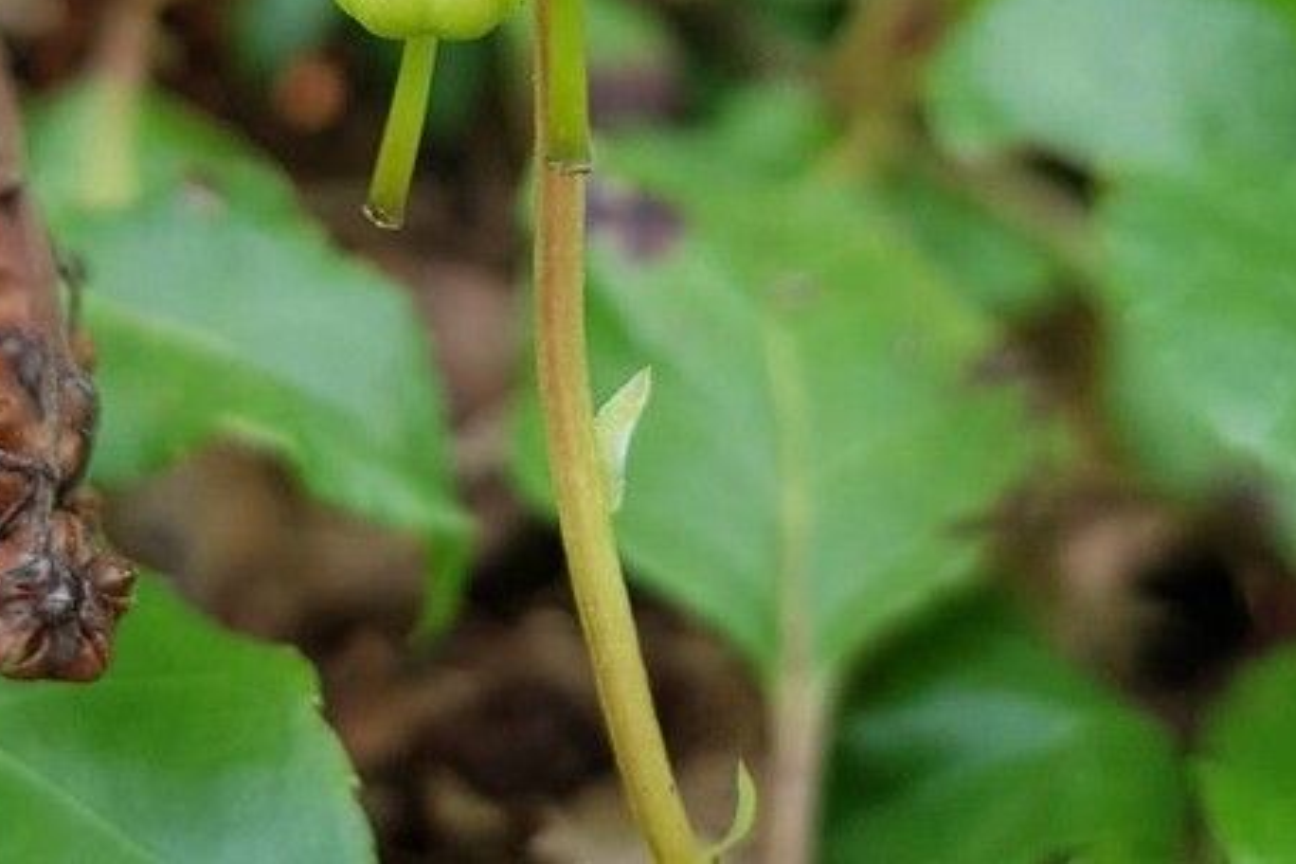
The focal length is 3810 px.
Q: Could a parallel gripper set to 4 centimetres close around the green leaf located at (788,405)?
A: yes
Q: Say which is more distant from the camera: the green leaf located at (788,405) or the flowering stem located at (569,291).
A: the green leaf
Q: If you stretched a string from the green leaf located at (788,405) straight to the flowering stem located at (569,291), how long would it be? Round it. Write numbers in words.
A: three centimetres
